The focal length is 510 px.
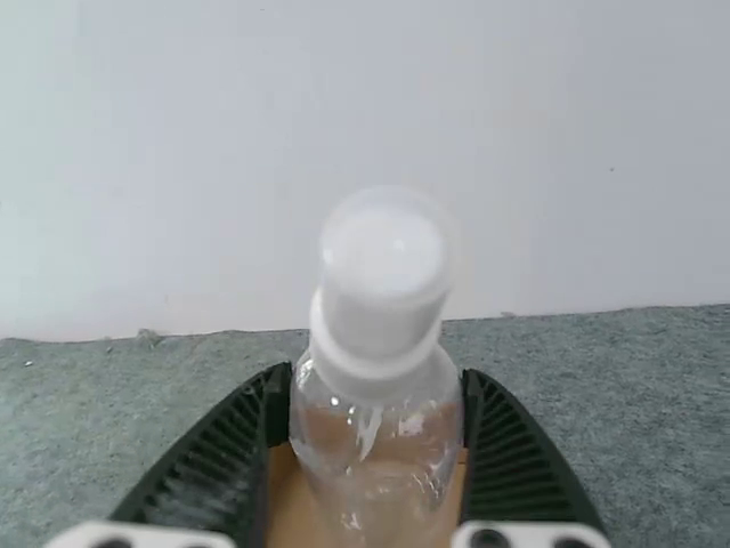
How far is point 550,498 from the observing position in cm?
8.3

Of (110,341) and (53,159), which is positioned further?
(110,341)

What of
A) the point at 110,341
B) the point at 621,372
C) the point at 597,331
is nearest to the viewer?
the point at 621,372

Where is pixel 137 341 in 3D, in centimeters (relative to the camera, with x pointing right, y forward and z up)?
(-28.3, 61.3, -8.0)

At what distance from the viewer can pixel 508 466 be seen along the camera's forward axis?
0.093m

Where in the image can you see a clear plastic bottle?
(376, 458)

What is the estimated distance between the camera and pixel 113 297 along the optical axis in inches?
23.97

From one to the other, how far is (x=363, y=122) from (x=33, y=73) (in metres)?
0.339

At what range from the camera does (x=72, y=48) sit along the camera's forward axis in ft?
1.607

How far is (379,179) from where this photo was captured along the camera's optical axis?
47.8 centimetres

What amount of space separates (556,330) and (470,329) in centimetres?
7.8

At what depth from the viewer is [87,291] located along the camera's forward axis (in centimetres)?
61.5

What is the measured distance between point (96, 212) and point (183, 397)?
237 millimetres

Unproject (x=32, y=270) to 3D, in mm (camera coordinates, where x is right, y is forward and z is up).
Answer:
(-413, 620, 5)

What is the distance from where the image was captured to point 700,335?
16.63 inches

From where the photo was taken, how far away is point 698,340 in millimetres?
415

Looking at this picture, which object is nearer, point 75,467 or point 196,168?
point 75,467

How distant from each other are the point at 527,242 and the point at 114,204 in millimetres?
430
